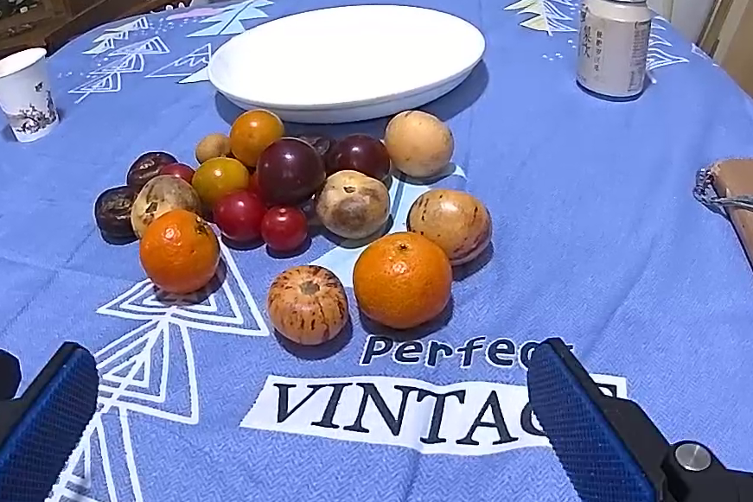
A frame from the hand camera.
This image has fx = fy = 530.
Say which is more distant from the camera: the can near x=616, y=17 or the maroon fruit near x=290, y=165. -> can
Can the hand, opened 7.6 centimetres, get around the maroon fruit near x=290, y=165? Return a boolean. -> True
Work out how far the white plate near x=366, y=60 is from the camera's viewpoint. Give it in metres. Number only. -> 0.519
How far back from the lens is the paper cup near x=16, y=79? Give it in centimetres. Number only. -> 46.7
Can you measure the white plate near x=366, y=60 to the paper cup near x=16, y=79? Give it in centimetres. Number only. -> 35.6
